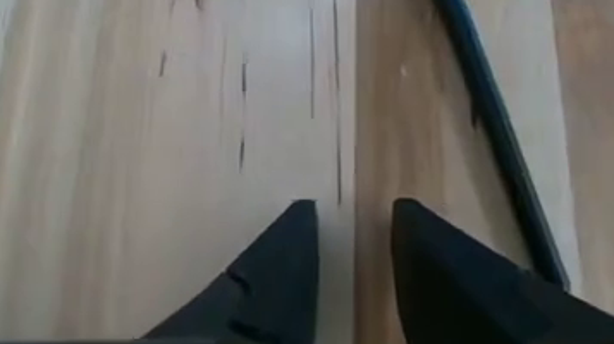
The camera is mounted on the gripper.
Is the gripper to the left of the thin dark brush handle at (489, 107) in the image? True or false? True.
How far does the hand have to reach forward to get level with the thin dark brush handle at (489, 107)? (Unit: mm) Around 12 millimeters.
